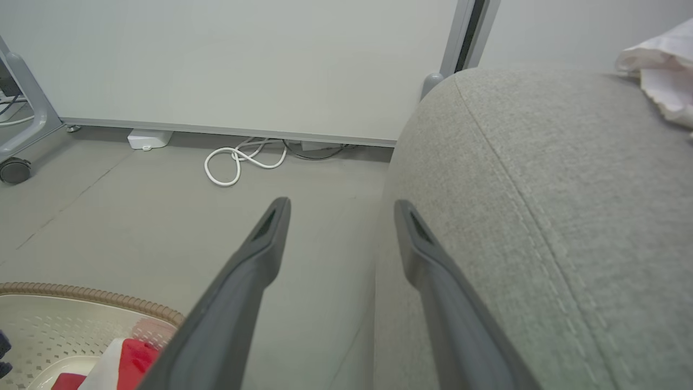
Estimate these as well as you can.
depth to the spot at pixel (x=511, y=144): 5.7 in
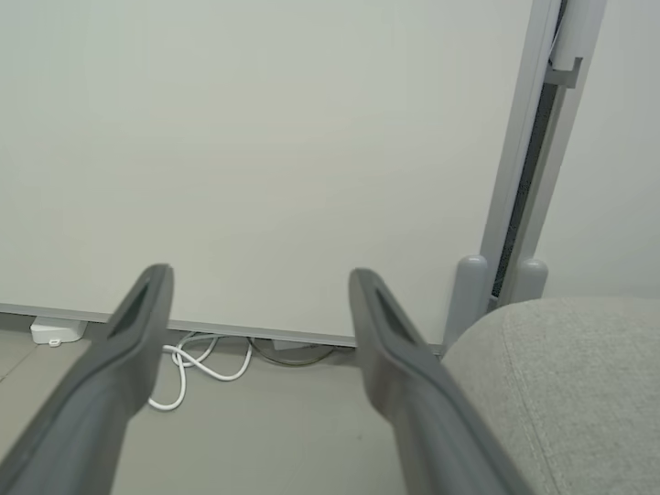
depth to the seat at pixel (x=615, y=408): 10.4 in
